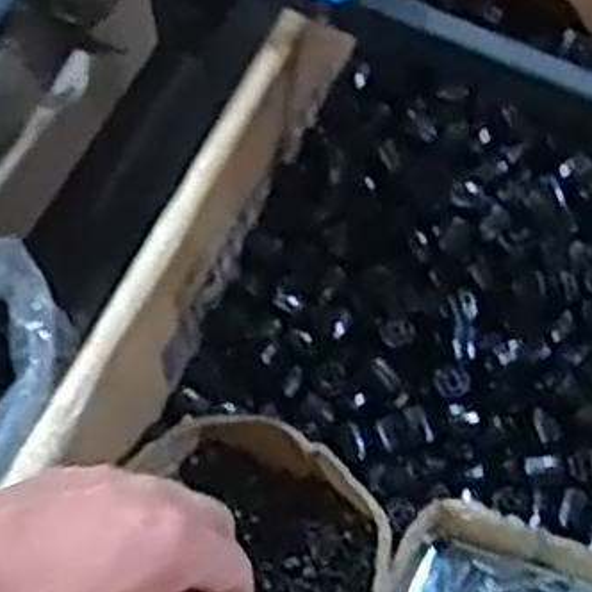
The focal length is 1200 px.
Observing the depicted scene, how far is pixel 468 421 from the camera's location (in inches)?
28.12

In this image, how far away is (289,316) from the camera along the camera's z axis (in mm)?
755

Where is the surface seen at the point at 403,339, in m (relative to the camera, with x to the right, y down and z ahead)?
(0.066, 0.027, 0.732)

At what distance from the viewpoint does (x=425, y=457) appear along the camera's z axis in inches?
27.90

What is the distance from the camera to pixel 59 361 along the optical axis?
24.49 inches

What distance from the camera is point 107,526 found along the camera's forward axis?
0.483 meters

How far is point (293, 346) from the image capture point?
75.1 cm

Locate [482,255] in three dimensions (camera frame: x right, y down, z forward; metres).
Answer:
(0.114, -0.024, 0.737)

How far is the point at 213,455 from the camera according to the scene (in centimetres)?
72.3

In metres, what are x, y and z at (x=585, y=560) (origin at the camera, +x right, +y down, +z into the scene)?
(0.162, 0.147, 0.652)

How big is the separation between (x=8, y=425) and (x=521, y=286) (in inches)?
12.75

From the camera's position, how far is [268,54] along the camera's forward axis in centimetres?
66.8

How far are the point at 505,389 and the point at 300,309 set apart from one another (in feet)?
0.455

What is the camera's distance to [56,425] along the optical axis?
577mm

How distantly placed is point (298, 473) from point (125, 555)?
0.236m
